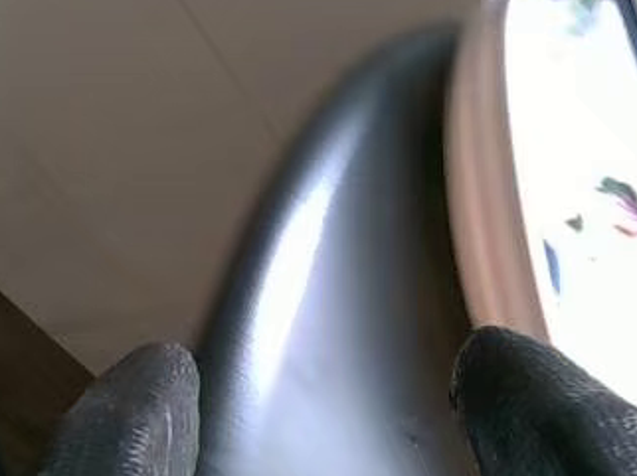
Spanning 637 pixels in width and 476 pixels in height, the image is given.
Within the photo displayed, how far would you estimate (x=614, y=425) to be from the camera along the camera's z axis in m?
0.071

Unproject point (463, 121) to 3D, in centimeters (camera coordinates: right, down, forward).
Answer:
(3.9, -3.1, 22.4)

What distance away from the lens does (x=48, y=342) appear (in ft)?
2.845

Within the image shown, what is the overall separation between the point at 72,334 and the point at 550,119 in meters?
0.720

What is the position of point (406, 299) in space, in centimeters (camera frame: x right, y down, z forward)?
(2.2, 1.6, 20.6)

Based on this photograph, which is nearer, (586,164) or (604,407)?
(604,407)

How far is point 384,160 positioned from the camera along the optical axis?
8.33 inches

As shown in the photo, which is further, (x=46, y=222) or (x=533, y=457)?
(x=46, y=222)

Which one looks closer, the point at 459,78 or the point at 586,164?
the point at 459,78

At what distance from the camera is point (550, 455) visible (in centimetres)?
7.2

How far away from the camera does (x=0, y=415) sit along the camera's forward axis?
804 millimetres

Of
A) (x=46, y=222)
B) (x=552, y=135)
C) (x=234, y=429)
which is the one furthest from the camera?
(x=46, y=222)

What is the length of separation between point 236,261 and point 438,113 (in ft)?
0.316

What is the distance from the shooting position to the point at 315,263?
179mm

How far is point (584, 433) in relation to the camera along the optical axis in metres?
0.071

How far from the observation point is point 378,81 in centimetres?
22.4

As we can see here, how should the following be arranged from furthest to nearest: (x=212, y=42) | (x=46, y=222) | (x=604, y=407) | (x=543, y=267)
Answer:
1. (x=46, y=222)
2. (x=212, y=42)
3. (x=543, y=267)
4. (x=604, y=407)

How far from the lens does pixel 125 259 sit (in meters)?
0.774

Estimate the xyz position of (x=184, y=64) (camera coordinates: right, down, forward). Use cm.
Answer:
(-9.5, -12.3, 57.5)

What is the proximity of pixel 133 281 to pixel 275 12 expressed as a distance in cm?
36.3

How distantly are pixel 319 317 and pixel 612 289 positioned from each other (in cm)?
18.7

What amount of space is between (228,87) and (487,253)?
400 millimetres

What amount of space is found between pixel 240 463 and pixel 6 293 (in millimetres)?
781
